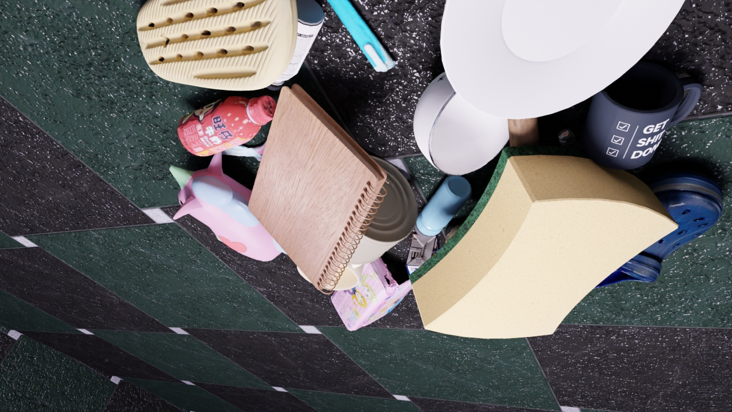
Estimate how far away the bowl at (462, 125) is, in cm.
53.9
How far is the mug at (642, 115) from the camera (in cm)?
50.2
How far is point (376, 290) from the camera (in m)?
0.936
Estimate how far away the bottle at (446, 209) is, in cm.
72.5
